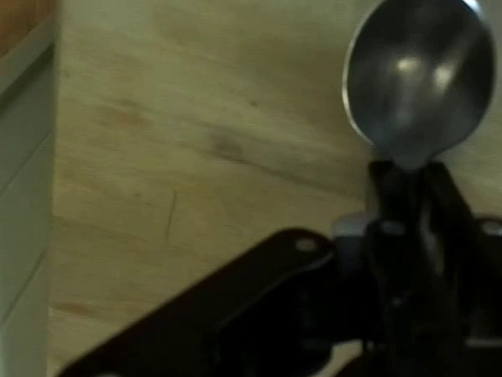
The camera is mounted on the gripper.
In this image, is the silver spoon at (420,73) narrower than 2 centimetres? (Y/N)
Answer: N
